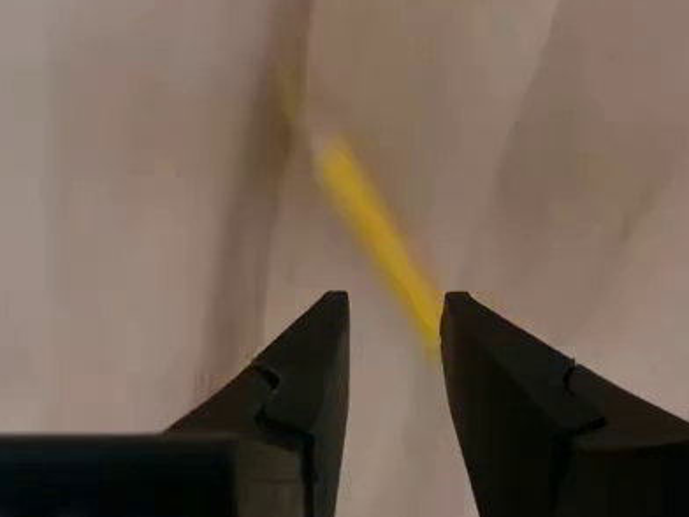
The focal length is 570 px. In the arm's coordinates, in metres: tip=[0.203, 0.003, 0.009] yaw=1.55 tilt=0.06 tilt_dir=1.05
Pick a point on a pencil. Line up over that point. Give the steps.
Pencil: pixel (366, 222)
Going straight down, the gripper lands at: (389, 265)
Error right in the image ≈ -0.005 m
Error up in the image ≈ 0.011 m
Image right, in the arm's axes = (cos(yaw), sin(yaw)) = (cos(1.55), sin(1.55)) = (0.021, 1.000)
Image up, in the arm's axes = (-sin(yaw), cos(yaw)) = (-1.000, 0.021)
Move = error right * image right + error up * image up = -0.005 * (0.021, 1.000) + 0.011 * (-1.000, 0.021) = (-0.011, -0.005) m
New position = tip + move = (0.203, 0.003) + (-0.011, -0.005) = (0.192, -0.002) m
Length of the move = sqrt((-0.011)^2 + (-0.005)^2) = 0.012 m
Lined up before moving (within 0.02 m)? 0.012 < 0.02, so yes
